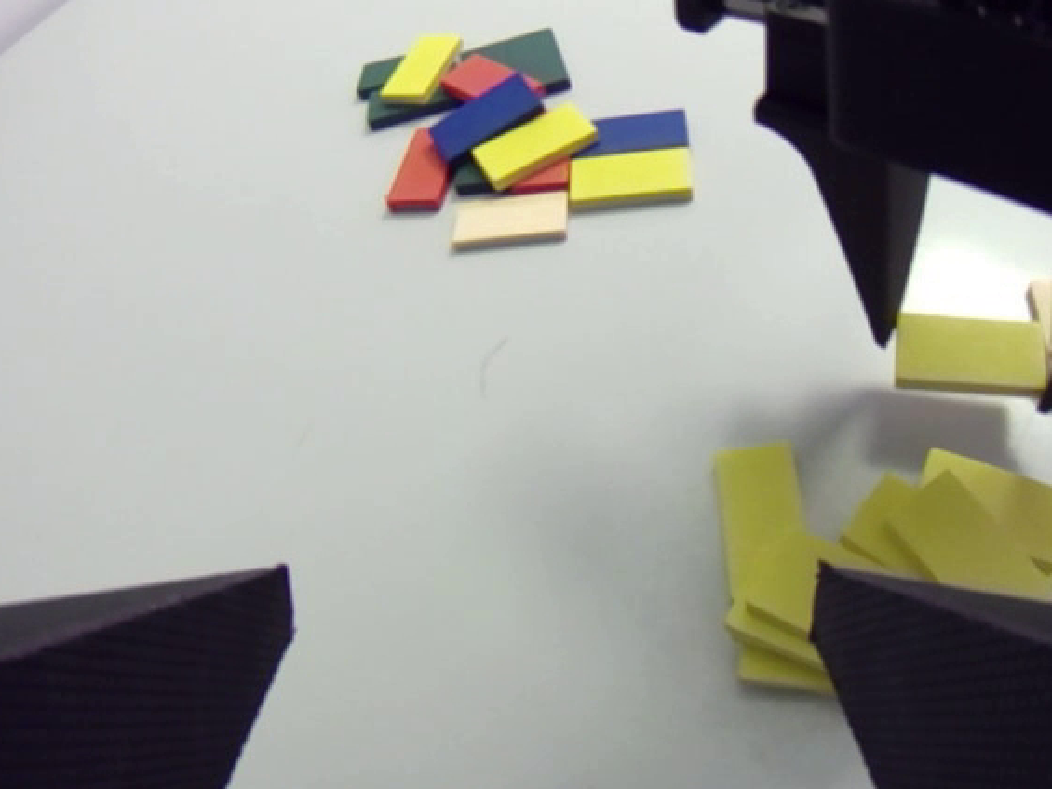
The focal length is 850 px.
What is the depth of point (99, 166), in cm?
38.6
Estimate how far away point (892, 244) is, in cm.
18.3
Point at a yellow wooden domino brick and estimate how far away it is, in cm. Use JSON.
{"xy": [546, 140], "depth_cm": 29.6}
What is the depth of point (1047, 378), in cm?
18.3
